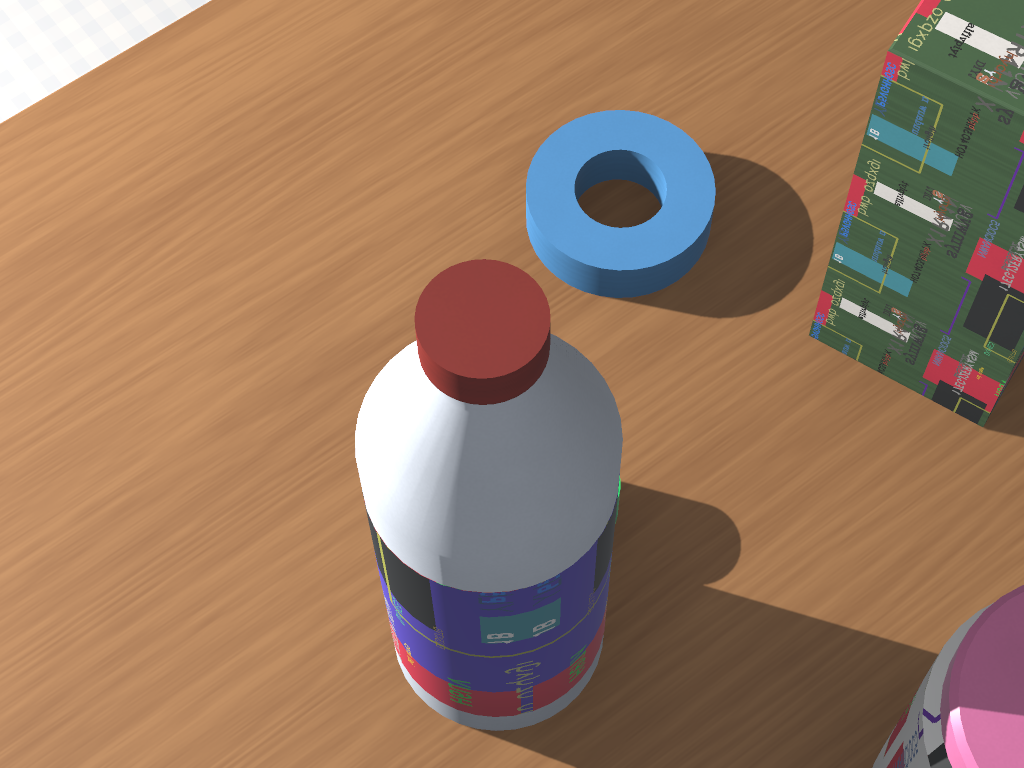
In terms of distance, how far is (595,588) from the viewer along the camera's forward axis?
0.509 metres

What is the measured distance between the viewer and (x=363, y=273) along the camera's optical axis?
652 millimetres

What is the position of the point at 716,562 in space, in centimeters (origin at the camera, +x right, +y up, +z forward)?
(6.6, -5.8, 60.2)

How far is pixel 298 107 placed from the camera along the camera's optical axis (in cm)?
68.4

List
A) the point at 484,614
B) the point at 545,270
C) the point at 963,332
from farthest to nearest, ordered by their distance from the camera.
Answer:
the point at 545,270
the point at 963,332
the point at 484,614

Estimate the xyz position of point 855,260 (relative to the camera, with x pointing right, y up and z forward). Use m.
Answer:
(0.108, 0.039, 0.585)

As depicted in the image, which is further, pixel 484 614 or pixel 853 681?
pixel 853 681

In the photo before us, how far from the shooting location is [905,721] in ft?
1.661

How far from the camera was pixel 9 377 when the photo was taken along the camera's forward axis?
0.635 meters

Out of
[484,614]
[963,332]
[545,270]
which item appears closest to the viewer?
[484,614]

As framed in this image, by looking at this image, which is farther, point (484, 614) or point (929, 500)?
point (929, 500)

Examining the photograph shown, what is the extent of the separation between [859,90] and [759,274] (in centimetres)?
8.8

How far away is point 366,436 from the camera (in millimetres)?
459

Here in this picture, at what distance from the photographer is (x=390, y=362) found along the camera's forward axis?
47.1cm

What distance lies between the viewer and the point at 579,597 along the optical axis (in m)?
0.499

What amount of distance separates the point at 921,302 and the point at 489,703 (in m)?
0.183

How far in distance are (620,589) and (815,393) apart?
97 mm

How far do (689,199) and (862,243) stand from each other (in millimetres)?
84

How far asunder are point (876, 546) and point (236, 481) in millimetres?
211

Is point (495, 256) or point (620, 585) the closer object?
point (620, 585)

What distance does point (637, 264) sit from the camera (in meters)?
0.631

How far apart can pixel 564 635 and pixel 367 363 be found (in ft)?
0.510

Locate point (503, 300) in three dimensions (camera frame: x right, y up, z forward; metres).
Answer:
(-0.002, 0.018, 0.412)
